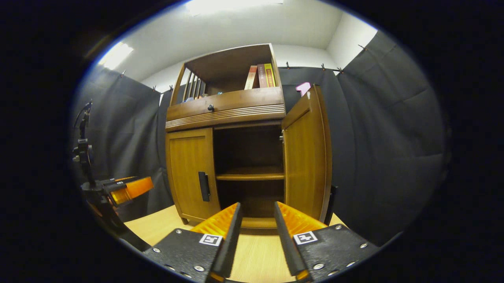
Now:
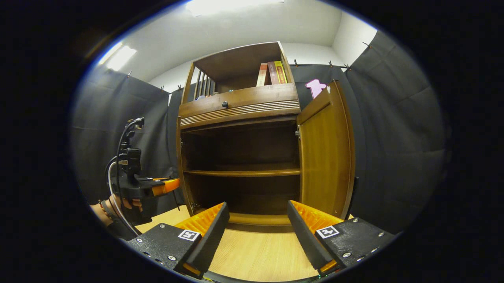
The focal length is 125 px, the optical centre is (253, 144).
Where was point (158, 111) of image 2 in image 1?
[149, 111]
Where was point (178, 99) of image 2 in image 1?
[168, 100]
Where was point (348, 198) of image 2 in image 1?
[325, 206]
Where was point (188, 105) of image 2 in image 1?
[177, 107]
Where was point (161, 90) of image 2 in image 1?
[152, 90]
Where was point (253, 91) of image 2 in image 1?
[240, 95]
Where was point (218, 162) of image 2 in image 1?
hidden
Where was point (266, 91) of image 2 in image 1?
[252, 94]
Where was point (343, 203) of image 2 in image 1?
[320, 211]
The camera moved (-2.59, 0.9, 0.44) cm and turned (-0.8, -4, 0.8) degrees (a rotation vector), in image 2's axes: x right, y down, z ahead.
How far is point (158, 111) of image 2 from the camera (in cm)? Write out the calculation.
Same point in image 1: (149, 111)
Lens distortion: too large to triangulate
Depth by eye ≈ 110.3 cm
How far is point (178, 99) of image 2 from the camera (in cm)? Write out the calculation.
Same point in image 1: (168, 100)
Lens distortion: too large to triangulate
Depth by eye ≈ 125.9 cm
